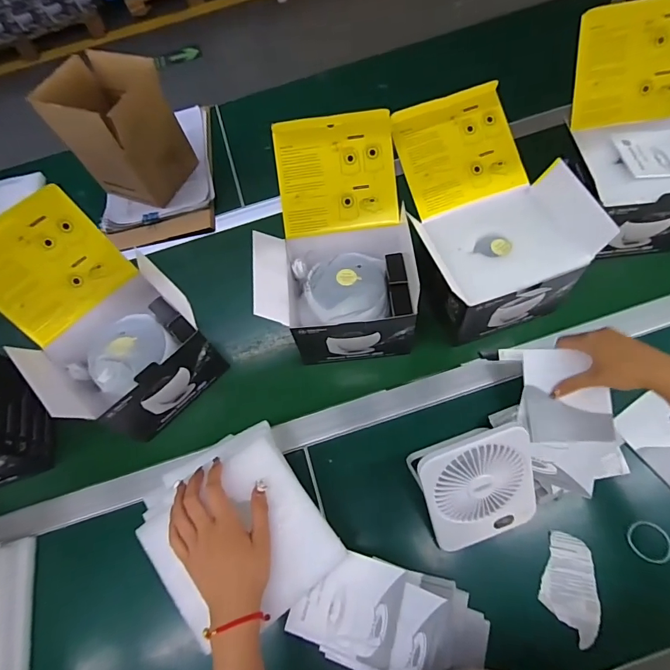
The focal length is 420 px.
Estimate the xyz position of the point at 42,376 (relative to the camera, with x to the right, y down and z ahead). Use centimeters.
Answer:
(-37.0, 5.3, 53.2)

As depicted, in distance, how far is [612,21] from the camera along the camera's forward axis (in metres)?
0.579

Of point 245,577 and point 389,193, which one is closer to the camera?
point 245,577

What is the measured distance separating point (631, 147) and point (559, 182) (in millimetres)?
138

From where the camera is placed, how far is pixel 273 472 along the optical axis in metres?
0.486

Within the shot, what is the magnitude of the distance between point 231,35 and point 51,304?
2376 millimetres

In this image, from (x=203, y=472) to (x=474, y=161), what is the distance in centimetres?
55.5

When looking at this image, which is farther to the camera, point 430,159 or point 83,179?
point 83,179

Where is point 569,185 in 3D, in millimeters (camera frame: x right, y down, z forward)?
(315, -201, 563)

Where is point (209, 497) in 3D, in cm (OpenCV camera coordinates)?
(-13.9, 17.9, 46.3)

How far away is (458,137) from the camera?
601 millimetres

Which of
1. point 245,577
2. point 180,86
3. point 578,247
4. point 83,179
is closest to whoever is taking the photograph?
point 245,577

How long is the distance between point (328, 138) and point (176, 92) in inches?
85.76

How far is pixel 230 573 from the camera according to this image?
0.427 m

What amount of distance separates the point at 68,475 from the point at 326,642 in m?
0.493

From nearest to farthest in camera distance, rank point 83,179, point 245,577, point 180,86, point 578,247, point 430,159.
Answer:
point 245,577
point 578,247
point 430,159
point 83,179
point 180,86

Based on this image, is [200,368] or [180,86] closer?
[200,368]

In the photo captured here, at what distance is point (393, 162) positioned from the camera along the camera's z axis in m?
0.594

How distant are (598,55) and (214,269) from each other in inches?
27.62

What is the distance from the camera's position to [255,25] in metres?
2.362

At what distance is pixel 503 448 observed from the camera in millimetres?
473

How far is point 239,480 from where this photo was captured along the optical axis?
18.95 inches

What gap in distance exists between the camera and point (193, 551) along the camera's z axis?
0.439m
